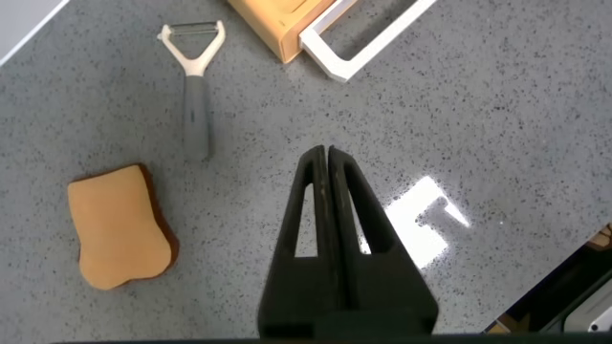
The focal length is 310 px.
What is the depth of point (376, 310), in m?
0.063
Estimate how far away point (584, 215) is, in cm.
32.4
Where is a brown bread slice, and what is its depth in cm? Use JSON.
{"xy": [119, 239], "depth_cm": 30.9}
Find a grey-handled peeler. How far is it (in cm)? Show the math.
Pixel: (194, 86)
Endpoints: (190, 22), (198, 160)
Size in pixels = sqrt((198 - 190)^2 + (160 - 22)^2) = 138 px
True size: about 14.2 cm
Distance from the camera = focal length * true size / size in pixels = 310 * 14.2 / 138 = 31.9 cm
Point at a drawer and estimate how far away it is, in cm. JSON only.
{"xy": [277, 24], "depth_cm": 24.3}
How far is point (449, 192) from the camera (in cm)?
32.5
